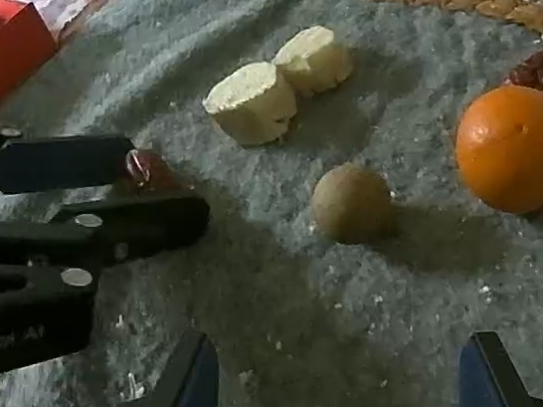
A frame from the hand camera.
Suppose the picture is shown in a mirror. Does the orange at (519, 144) then appear on the right? No.
Is the orange at (519, 144) lost if only the right half of the frame is kept? No.
